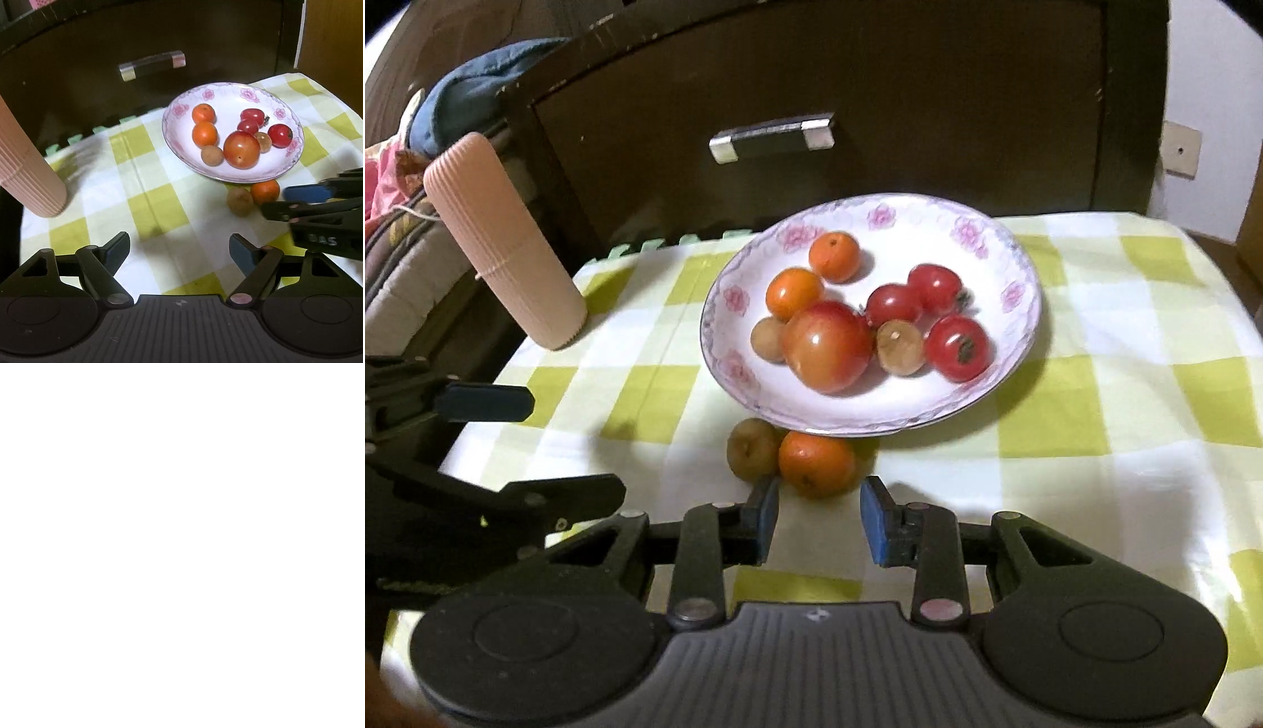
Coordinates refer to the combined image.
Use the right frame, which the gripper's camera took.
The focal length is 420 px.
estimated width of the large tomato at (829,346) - 4 centimetres.
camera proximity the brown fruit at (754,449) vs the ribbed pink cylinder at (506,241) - The brown fruit.
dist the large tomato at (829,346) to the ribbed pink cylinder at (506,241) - 24 centimetres.
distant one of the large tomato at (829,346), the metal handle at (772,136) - The metal handle.
